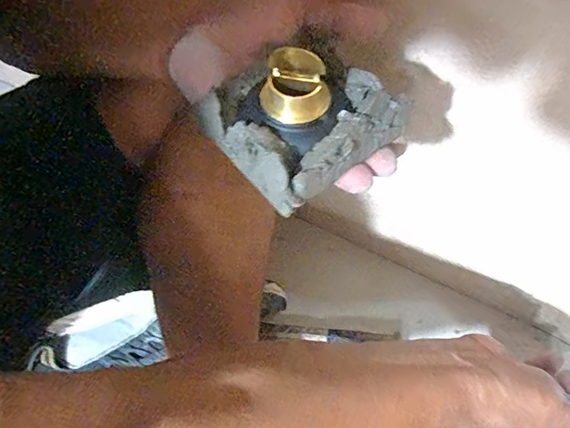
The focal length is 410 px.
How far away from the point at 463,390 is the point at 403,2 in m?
0.291

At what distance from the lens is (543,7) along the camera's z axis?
265 mm

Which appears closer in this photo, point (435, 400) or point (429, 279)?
point (435, 400)

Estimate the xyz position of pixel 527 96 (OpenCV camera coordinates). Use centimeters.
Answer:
(18.7, -9.1, 30.7)

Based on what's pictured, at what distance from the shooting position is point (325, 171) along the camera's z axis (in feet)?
0.747

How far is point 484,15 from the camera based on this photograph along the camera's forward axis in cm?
29.2

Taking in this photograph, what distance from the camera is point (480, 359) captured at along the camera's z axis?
0.298 metres

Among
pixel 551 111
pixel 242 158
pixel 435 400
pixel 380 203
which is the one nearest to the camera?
pixel 242 158

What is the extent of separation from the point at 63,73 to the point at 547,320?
1.811 ft

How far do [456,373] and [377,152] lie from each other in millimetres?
169

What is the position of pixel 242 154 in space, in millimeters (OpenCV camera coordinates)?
(-24, -35, 239)

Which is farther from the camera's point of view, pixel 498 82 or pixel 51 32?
pixel 51 32

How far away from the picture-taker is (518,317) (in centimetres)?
45.9

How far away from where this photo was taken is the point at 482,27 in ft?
0.977

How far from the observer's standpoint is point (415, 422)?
25.8 cm

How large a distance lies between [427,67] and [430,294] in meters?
0.286

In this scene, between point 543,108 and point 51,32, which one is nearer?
point 543,108

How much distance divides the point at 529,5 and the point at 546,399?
0.277 meters

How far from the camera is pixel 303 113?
0.235 metres

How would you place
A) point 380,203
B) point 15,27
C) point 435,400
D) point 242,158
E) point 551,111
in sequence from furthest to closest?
point 380,203 → point 15,27 → point 551,111 → point 435,400 → point 242,158

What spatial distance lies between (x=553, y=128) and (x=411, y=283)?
0.266 m

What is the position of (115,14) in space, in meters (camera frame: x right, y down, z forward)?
(-0.151, -0.179, 0.378)

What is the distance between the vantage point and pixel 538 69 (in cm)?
29.2
